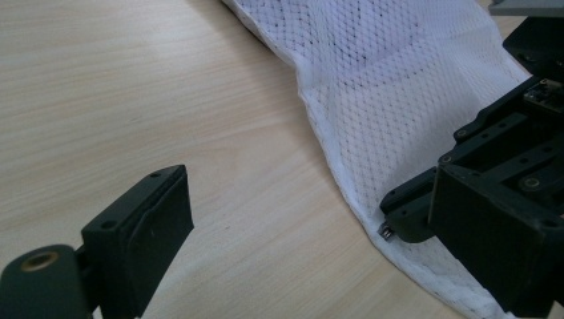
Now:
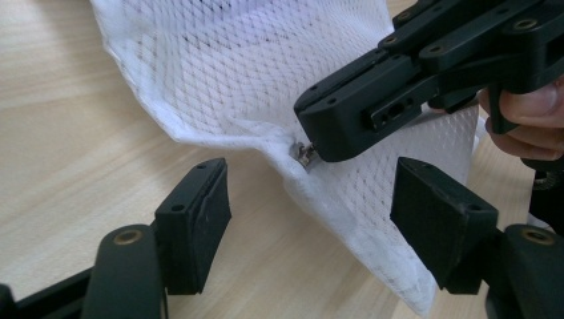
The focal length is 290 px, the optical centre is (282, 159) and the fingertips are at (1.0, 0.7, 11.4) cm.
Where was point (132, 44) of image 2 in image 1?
[315, 92]
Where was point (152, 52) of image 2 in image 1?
[326, 97]
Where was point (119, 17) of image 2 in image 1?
[309, 75]
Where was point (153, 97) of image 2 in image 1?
[326, 127]
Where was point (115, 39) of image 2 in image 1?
[305, 89]
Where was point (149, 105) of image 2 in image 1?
[321, 135]
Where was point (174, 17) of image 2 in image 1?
[332, 71]
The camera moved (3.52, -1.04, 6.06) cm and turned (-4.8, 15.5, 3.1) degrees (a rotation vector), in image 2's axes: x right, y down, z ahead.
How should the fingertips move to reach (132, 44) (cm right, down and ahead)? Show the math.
Same point in image 1: (315, 92)
Lens distortion: small
Without the rotation = (315, 92) rotated by (4.8, -15.5, -3.1) degrees = (231, 65)
Shift in x = 231 - 132 = 99 px
Pixels from centre = 231 - 282 = -51 px
Depth = (focal length * move right - pixels from centre * move ahead) / shift = (290 * 3.52 - (-51) * 6.06) / 99 = (1020.8 - (-309.06)) / 99 = 1329.86 / 99 = 13.4 cm
Right of the camera = (x - centre x) * depth / focal length = (132 - 282) * 13.4 / 290 = -6.9 cm
Down from the camera = (y - centre y) * depth / focal length = (44 - 159) * 13.4 / 290 = -5.3 cm
From the fingertips = (right, down, depth) - fingertips = (-6.9, -5.3, 13.4) - (1.0, 0.7, 11.4) = (-7.9, -6.0, 2.0) cm
Would the fingertips close on that exact spot? no
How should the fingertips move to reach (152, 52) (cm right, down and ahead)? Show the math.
Same point in image 1: (326, 97)
Lens distortion: small
Without the rotation = (326, 97) rotated by (4.8, -15.5, -3.1) degrees = (243, 71)
Shift in x = 243 - 152 = 91 px
Pixels from centre = 243 - 282 = -39 px
Depth = (focal length * move right - pixels from centre * move ahead) / shift = (290 * 3.52 - (-39) * 6.06) / 91 = (1020.8 - (-236.34)) / 91 = 1257.14 / 91 = 13.8 cm
Right of the camera = (x - centre x) * depth / focal length = (152 - 282) * 13.8 / 290 = -6.2 cm
Down from the camera = (y - centre y) * depth / focal length = (52 - 159) * 13.8 / 290 = -5.1 cm
From the fingertips = (right, down, depth) - fingertips = (-6.2, -5.1, 13.8) - (1.0, 0.7, 11.4) = (-7.2, -5.8, 2.4) cm
Would the fingertips close on that exact spot? no
